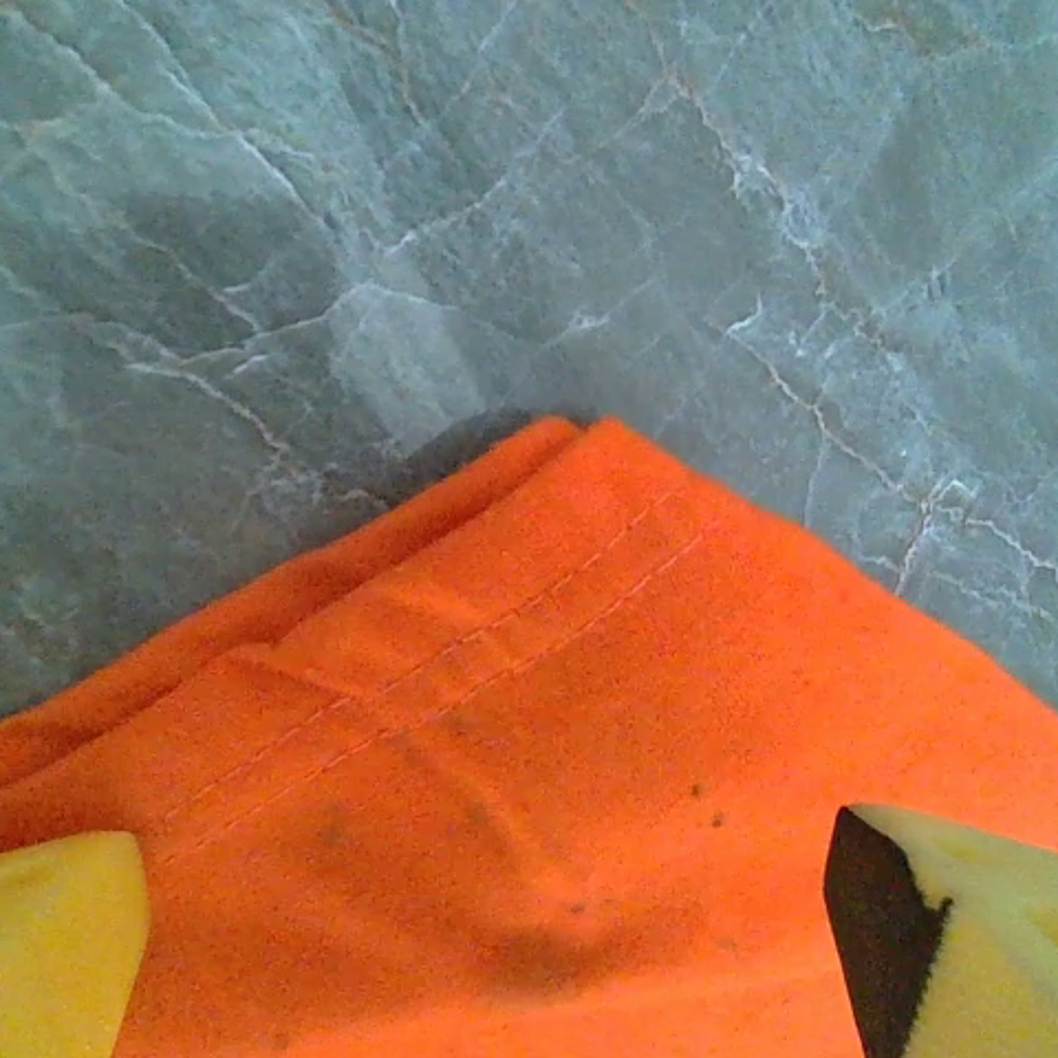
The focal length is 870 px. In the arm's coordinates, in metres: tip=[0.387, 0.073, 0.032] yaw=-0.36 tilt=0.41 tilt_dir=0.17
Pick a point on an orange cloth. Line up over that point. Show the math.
Orange cloth: pixel (490, 781)
Going straight down, the gripper lands at: (455, 805)
Gap right in the image ≈ 0.005 m
Gap up in the image ≈ 0.002 m
Image right, in the arm's axes = (cos(yaw), sin(yaw)) = (cos(-0.36), sin(-0.36)) = (0.936, -0.352)
Image up, in the arm's axes = (-sin(yaw), cos(yaw)) = (0.352, 0.936)
Move = gap right × image right + gap up × image up = 0.005 × (0.936, -0.352) + 0.002 × (0.352, 0.936) = (0.005, 0.000) m
Target = tip + move = (0.387, 0.073) + (0.005, 0.000) = (0.392, 0.073) m
Distance to move = √(0.005² + 0.000²) = 0.005 m
Lined up before the move (within 0.02 m)? 0.005 < 0.02, so yes
